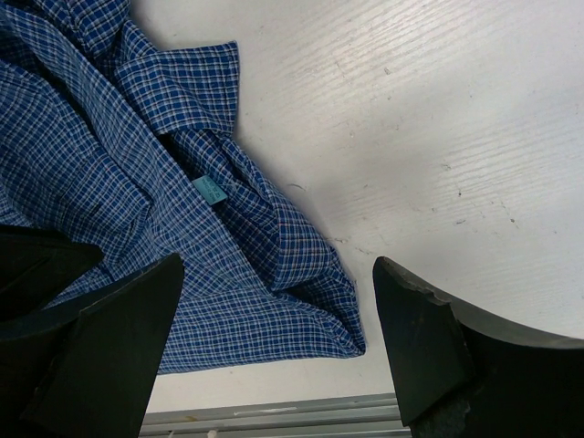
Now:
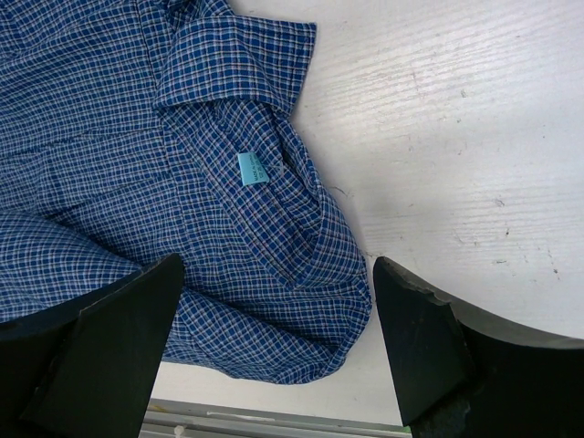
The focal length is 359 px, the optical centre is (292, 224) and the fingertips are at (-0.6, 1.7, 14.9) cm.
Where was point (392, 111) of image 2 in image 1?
[326, 102]
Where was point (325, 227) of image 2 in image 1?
[284, 233]
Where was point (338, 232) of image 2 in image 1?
[299, 232]
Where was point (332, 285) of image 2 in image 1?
[306, 281]
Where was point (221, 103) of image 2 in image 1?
[165, 137]
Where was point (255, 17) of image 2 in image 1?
[175, 49]
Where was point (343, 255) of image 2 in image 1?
[309, 252]
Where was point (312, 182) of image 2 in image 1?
[264, 193]
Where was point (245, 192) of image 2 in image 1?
[209, 211]
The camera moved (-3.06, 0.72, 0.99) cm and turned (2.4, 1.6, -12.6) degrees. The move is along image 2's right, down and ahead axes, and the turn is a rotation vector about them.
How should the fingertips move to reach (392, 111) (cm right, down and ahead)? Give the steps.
In image 1: (326, 102)
Lens distortion: small
Without the rotation = (326, 102) rotated by (-2.4, -1.6, 12.6) degrees = (339, 128)
Shift in x = 339 − 392 = -53 px
Pixels from centre = 339 − 292 = 47 px
Depth = (focal length × move right − pixels from centre × move ahead) ÷ shift = (359 × (-3.06) − 47 × 0.99) ÷ (-53) = (-1098.54 − 46.53) ÷ (-53) = -1145.07 ÷ (-53) = 21.6 cm
Right of the camera = (x − centre x) × depth ÷ focal length = (392 − 292) × 21.6 ÷ 359 = 6.0 cm
Down from the camera = (y − centre y) × depth ÷ focal length = (111 − 224) × 21.6 ÷ 359 = -6.8 cm
Offset = (right, down, depth) − fingertips = (6.0, -6.8, 21.6) − (-0.6, 1.7, 14.9) = (6.6, -8.5, 6.7) cm
Between the fingers? no
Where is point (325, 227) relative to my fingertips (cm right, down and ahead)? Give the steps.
In image 1: (284, 233)
Lens distortion: small
Without the rotation = (284, 233) rotated by (-2.4, -1.6, 12.6) degrees = (271, 245)
Shift in x = 271 − 325 = -54 px
Pixels from centre = 271 − 292 = -21 px
Depth = (focal length × move right − pixels from centre × move ahead) ÷ shift = (359 × (-3.06) − (-21) × 0.99) ÷ (-54) = (-1098.54 − (-20.79)) ÷ (-54) = -1077.75 ÷ (-54) = 20.0 cm
Right of the camera = (x − centre x) × depth ÷ focal length = (325 − 292) × 20.0 ÷ 359 = 1.8 cm
Down from the camera = (y − centre y) × depth ÷ focal length = (227 − 224) × 20.0 ÷ 359 = 0.2 cm
Offset = (right, down, depth) − fingertips = (1.8, 0.2, 20.0) − (-0.6, 1.7, 14.9) = (2.4, -1.5, 5.1) cm
Between the fingers? no
